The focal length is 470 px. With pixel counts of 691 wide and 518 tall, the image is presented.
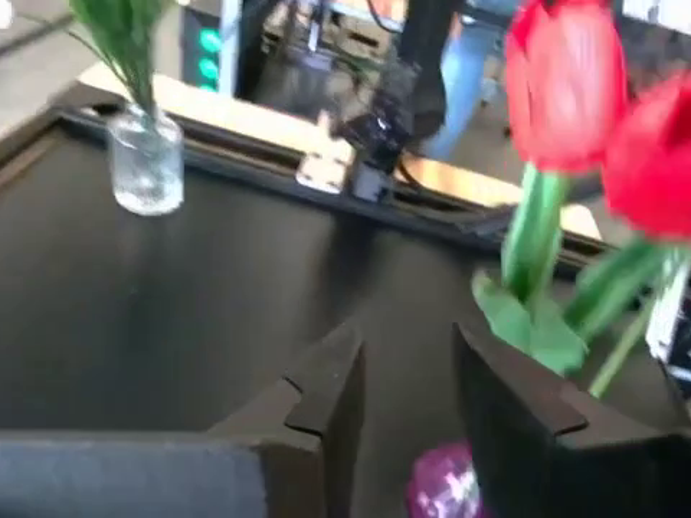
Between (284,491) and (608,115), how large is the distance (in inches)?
4.58

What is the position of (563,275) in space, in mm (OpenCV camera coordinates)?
(281, 21, 583)

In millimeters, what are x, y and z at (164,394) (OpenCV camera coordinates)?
(-136, 103, 358)

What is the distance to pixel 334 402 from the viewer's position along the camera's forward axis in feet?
0.22

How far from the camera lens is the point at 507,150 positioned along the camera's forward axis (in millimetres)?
2767

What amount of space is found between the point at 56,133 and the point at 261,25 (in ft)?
5.24

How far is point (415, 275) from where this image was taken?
1.702ft

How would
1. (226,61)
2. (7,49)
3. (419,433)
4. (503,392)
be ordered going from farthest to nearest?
(7,49), (226,61), (419,433), (503,392)

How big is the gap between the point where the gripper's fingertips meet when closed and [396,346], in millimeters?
340

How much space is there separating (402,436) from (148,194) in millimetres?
338

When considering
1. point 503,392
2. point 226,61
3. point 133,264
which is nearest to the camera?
point 503,392

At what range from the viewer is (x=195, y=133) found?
1.945 feet

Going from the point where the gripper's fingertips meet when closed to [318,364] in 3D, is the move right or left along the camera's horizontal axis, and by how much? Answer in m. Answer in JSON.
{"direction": "left", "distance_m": 0.021}

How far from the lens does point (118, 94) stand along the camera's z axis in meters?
0.60

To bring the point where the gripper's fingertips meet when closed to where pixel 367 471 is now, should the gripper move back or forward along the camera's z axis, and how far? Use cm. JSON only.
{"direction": "forward", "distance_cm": 24.0}

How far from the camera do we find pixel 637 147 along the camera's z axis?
10.6cm

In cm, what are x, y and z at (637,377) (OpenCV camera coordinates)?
(31.5, 12.8, 48.2)

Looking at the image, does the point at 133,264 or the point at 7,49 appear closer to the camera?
the point at 133,264

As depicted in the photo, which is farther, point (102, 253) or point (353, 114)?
point (353, 114)

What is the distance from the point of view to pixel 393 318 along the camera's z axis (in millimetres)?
465

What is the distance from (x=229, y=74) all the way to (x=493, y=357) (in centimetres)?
174.6

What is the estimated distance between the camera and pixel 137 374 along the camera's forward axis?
14.35 inches

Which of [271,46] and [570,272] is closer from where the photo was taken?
[570,272]

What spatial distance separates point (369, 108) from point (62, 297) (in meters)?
0.34

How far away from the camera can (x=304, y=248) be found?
50.9 cm

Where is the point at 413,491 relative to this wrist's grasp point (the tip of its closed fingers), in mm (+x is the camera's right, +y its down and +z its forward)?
(31, 140, 208)

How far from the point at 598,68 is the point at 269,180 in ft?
1.57
